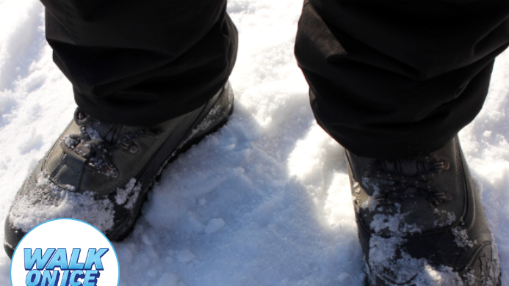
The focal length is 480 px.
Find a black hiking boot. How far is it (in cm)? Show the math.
Location: (107, 170)
Edge pixels: (6, 225), (233, 102)
Size in the image = sqrt((233 - 6)**2 + (225 - 102)**2) = 258 px
Real size ~ 28.0 cm
Distance = focal length * real size / size in the image = 480 * 28.0 / 258 = 52.1 cm
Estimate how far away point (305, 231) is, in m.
0.52
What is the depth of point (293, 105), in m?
0.60
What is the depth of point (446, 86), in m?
0.39
